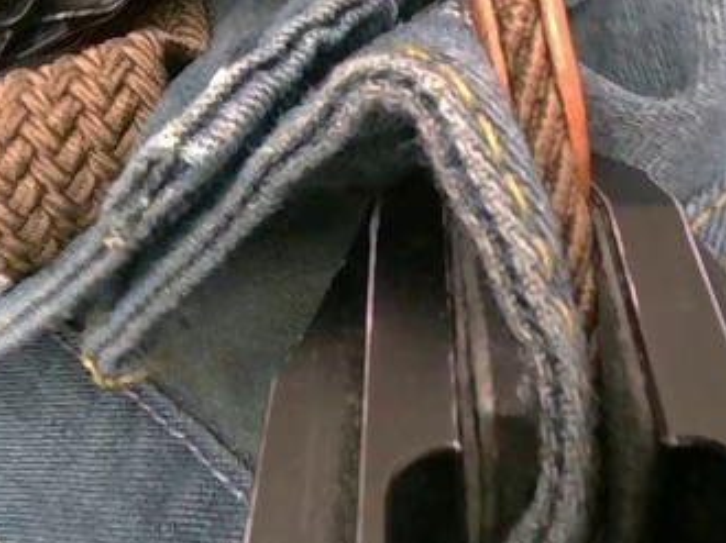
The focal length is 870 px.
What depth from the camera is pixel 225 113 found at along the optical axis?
0.082 metres

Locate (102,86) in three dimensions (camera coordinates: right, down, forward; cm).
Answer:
(-3.4, -2.5, 11.6)

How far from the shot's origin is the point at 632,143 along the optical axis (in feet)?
0.319

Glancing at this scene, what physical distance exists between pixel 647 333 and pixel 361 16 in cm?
4.5

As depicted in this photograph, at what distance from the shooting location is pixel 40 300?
10.4cm

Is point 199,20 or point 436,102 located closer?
point 436,102

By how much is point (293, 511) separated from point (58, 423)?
76 millimetres

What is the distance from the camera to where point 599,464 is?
0.206 ft

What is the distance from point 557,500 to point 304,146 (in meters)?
0.037

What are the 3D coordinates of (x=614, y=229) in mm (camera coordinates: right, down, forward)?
(20, -3, 69)

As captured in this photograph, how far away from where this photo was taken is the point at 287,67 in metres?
0.083

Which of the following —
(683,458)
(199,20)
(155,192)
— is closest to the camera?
(683,458)

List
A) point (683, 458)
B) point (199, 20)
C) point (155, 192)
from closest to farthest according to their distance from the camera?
1. point (683, 458)
2. point (155, 192)
3. point (199, 20)

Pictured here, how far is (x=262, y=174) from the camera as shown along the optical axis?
0.081m

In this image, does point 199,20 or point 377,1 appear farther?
point 199,20

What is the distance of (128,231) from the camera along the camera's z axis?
9.0cm

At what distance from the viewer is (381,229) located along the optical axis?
0.241 ft

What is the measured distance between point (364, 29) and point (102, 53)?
0.048m

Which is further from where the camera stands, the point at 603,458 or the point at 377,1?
the point at 377,1

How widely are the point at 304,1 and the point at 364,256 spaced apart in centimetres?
3.3

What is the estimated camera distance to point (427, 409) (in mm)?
60

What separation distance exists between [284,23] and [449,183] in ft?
0.105

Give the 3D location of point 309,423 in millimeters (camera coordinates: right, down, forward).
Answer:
(-4, 10, 64)
